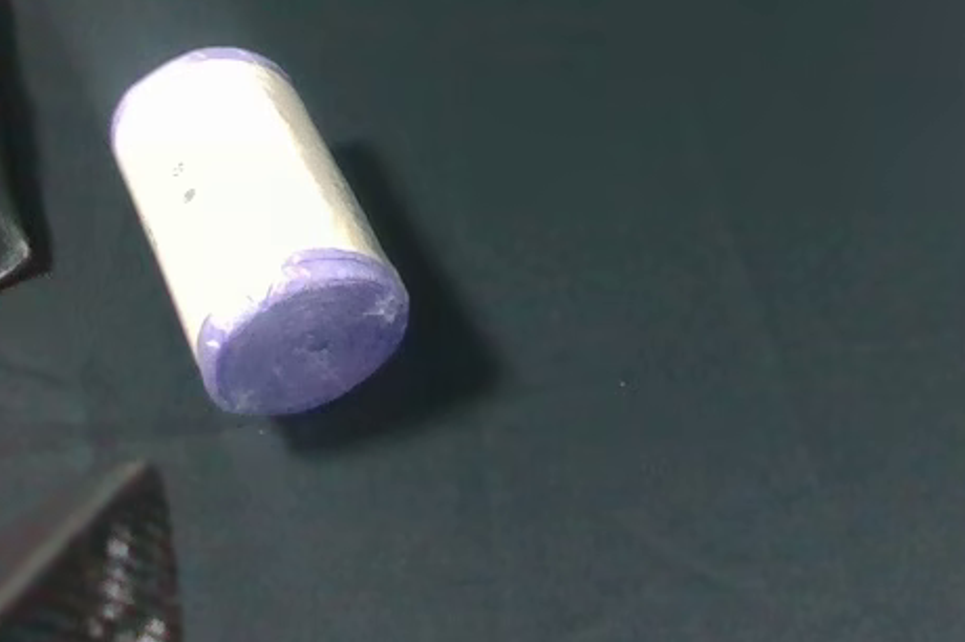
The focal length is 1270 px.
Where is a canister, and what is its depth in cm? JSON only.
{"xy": [252, 229], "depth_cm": 39.3}
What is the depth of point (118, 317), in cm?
44.8
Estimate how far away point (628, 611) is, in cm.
37.2
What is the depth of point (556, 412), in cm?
41.3
